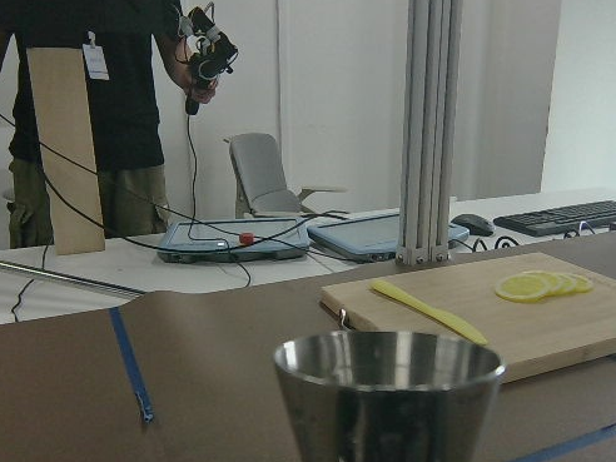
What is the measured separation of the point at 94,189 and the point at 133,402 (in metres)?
0.807

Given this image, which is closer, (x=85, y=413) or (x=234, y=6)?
(x=85, y=413)

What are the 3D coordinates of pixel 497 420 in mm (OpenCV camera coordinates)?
(142, 142, 424)

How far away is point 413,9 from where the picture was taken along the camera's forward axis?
2.255ft

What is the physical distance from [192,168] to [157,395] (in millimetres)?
2164

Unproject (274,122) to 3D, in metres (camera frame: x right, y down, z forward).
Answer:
(-0.149, -0.494, 2.680)

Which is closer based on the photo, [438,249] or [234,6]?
[438,249]

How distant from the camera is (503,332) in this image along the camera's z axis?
1.747 ft

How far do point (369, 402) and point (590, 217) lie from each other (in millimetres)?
1401

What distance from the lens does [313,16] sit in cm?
264.5

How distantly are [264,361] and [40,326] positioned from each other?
9.80 inches

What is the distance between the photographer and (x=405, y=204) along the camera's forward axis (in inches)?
29.49

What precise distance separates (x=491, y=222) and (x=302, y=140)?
4.822ft

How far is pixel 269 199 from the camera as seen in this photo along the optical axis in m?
2.323

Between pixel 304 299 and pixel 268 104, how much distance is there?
2.092m

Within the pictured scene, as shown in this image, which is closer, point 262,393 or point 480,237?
point 262,393

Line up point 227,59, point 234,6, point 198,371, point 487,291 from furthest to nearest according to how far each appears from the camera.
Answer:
point 234,6
point 227,59
point 487,291
point 198,371

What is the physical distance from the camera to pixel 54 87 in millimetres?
1122

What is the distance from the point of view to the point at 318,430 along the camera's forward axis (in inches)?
7.12

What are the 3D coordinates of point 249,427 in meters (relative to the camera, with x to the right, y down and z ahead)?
(-0.043, 0.144, 0.423)

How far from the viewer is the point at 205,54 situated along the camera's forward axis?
128.2 cm

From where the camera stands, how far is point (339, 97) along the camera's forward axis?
2.787 meters

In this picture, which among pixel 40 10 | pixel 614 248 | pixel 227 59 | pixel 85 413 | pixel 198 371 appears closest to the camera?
pixel 85 413
